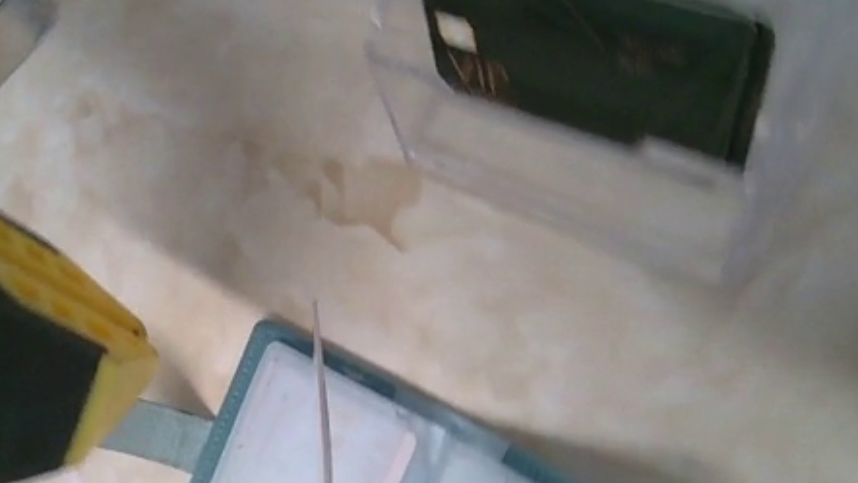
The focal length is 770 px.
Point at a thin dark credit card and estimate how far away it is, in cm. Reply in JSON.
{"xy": [611, 59], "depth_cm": 17.5}
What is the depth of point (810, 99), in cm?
18.8
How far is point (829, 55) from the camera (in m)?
0.19
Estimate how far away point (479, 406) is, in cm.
22.5
